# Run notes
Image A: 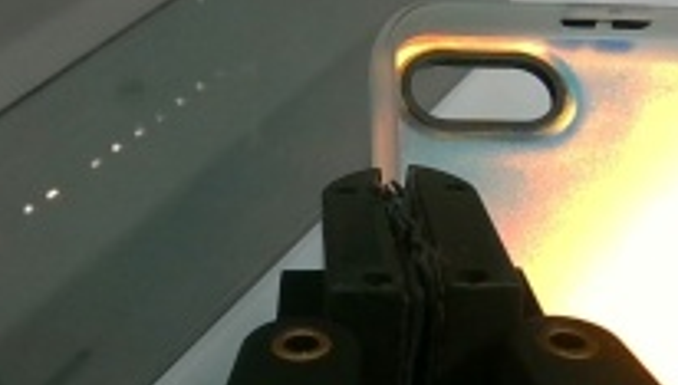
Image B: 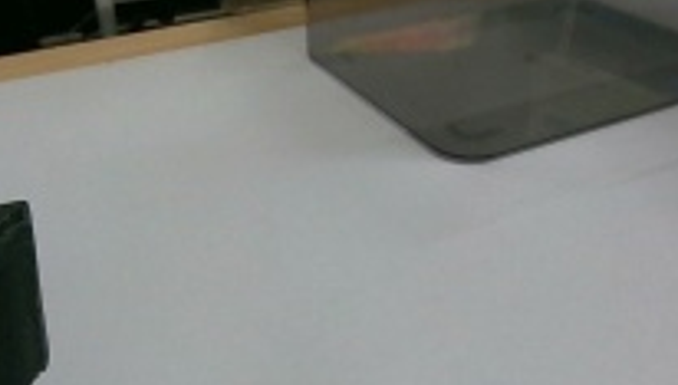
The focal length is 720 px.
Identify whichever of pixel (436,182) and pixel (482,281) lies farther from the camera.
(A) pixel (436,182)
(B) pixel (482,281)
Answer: A
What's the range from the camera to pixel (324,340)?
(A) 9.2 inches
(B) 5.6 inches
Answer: A
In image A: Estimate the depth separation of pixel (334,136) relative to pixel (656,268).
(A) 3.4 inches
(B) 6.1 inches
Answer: A
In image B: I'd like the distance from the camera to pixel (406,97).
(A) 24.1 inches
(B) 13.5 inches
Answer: B
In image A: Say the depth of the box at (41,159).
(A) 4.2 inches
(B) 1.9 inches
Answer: A
